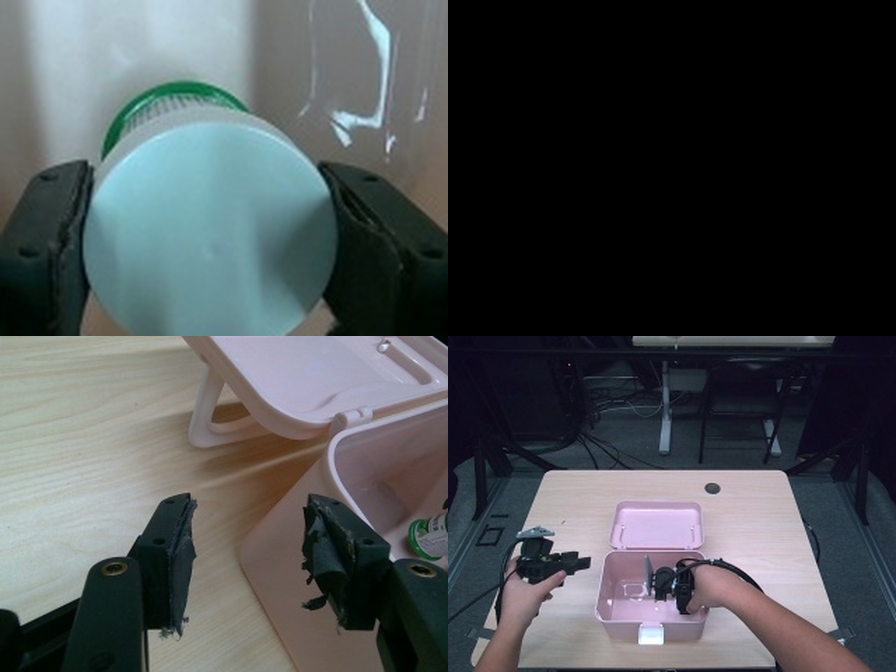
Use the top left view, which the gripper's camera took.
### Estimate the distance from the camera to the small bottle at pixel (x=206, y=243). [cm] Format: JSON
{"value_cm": 8.1}

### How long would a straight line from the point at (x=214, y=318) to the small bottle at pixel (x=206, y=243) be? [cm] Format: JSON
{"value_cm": 1.1}

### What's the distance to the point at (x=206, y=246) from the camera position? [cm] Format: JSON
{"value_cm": 8.1}

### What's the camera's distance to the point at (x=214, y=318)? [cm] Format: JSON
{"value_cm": 8.4}

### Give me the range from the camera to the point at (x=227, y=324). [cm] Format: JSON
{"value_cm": 8.4}

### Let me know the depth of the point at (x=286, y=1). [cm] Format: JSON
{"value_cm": 15.1}

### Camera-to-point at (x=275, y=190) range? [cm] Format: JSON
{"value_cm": 8.2}

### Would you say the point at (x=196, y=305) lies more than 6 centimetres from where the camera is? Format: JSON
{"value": true}

